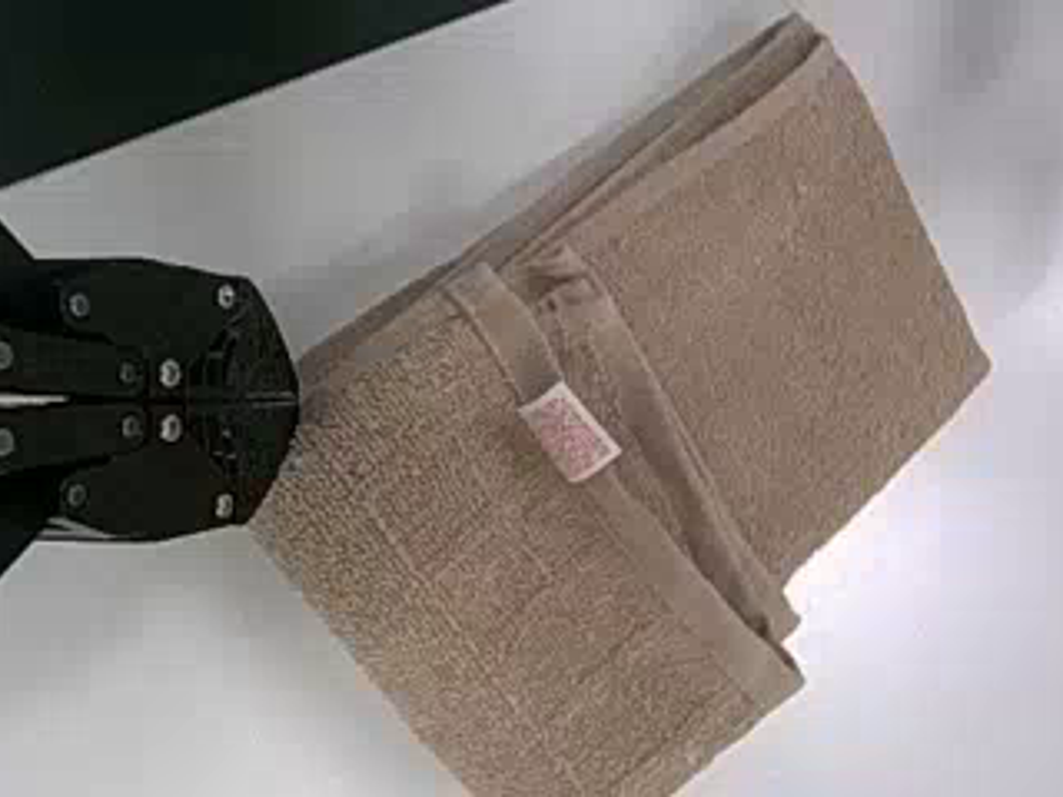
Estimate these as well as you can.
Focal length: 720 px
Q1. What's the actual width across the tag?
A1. about 17 millimeters

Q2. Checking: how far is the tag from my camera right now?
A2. about 218 millimeters

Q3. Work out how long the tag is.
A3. about 29 millimeters

